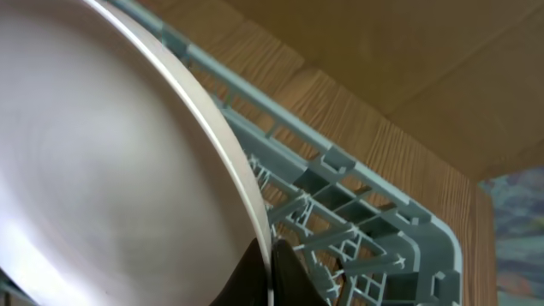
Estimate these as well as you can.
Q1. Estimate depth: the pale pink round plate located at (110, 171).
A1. 12.3 cm

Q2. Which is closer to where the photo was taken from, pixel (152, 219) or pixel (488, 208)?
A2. pixel (152, 219)

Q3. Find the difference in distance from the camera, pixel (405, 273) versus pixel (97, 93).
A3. 19.3 cm

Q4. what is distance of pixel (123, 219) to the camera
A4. 13.1 cm

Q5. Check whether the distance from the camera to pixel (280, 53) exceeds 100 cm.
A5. nope

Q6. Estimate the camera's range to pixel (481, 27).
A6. 33.6 cm

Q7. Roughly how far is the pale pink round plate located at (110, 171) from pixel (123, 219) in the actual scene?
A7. 2.5 cm

